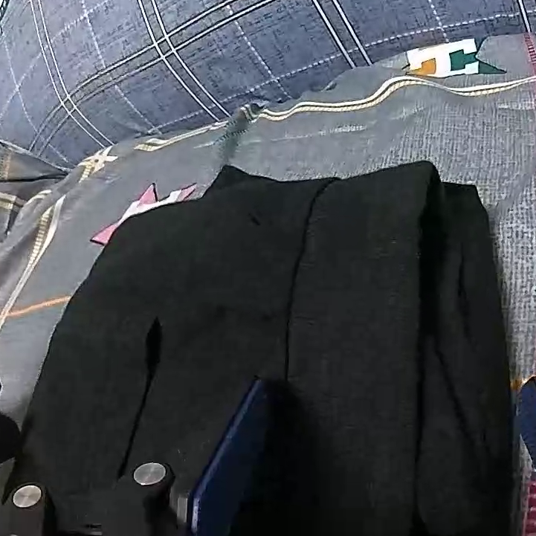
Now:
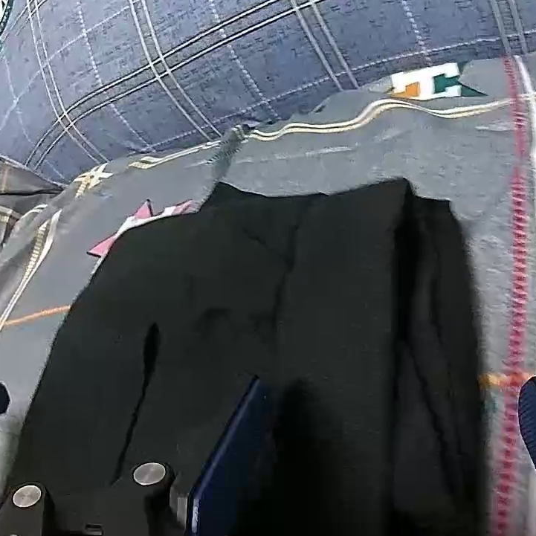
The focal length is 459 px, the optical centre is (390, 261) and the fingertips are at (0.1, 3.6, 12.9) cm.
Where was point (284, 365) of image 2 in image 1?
[295, 360]
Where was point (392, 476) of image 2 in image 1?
[416, 483]
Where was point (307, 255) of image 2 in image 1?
[320, 243]
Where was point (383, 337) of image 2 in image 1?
[406, 333]
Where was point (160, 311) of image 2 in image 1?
[163, 304]
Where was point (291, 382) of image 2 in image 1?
[302, 379]
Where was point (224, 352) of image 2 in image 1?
[229, 347]
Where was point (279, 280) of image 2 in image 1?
[290, 270]
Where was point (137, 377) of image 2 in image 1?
[140, 373]
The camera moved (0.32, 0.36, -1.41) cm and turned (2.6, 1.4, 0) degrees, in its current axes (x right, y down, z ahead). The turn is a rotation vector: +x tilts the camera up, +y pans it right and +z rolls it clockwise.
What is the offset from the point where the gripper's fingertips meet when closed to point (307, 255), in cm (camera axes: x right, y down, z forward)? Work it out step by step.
Match in image 1: (320, 243)
Lens distortion: small
With the camera's turn undone = (320, 243) rotated by (-2.6, -1.4, 0) degrees = (309, 264)
Shift in y = 264 - 255 = 9 px, too small to triangulate
Depth: about 14.9 cm
Right of the camera = (x - centre x) * depth / focal length = (307 - 390) * 14.9 / 459 = -2.7 cm
Down from the camera = (y - centre y) * depth / focal length = (255 - 261) * 14.9 / 459 = -0.2 cm
From the fingertips = (right, down, depth) - fingertips = (-2.7, -0.2, 14.9) - (0.1, 3.6, 12.9) = (-2.8, -3.8, 2.0) cm
If I closed now, would that point be between the fingertips? no
